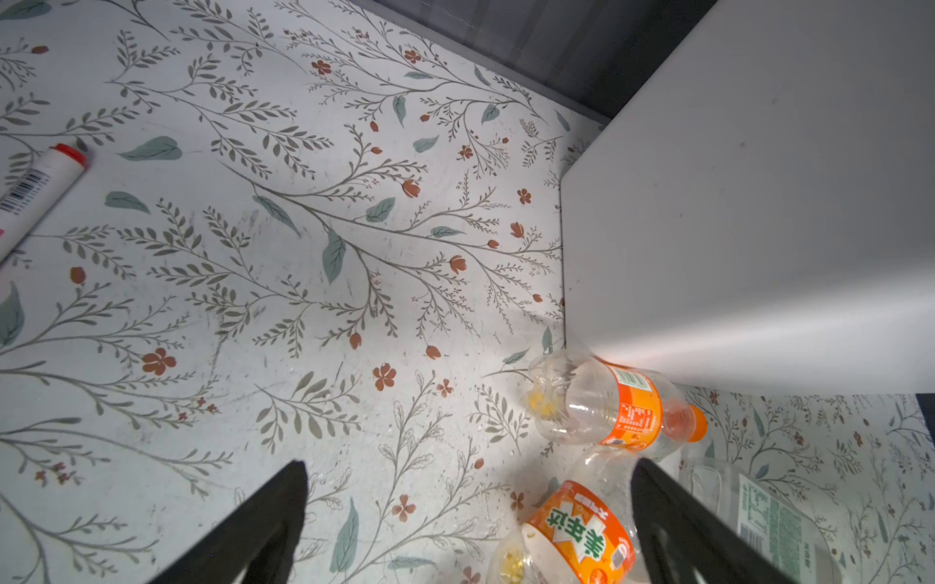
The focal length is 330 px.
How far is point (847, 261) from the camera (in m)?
0.129
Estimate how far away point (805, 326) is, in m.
0.149
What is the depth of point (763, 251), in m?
0.158
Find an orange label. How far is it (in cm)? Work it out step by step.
Position in the image: (572, 520)
Opposite edges: (563, 558), (612, 514)
Size in the image = sqrt((612 - 563)**2 + (558 - 514)**2) = 66 px
Actual size ~ 3.9 cm
Distance = focal length * actual size / size in the image = 330 * 3.9 / 66 = 19.5 cm
